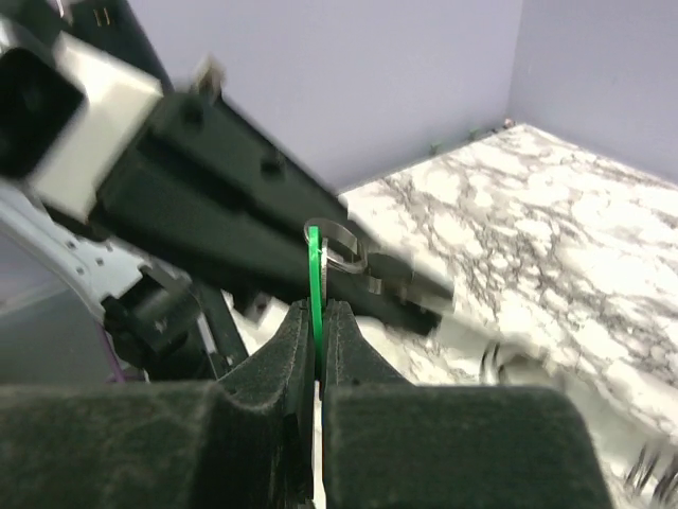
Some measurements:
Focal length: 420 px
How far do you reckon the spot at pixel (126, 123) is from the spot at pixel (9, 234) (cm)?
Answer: 34.2
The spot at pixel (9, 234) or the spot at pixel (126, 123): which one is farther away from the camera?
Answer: spot at pixel (9, 234)
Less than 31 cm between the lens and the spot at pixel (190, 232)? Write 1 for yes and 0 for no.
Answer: 1
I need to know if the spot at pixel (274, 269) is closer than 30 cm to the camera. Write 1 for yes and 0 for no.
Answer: 1
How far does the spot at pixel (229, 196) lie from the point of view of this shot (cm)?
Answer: 15.5
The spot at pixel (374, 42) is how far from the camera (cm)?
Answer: 69.5
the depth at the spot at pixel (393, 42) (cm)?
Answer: 71.0
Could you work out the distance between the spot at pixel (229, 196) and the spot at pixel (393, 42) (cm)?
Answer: 66.7
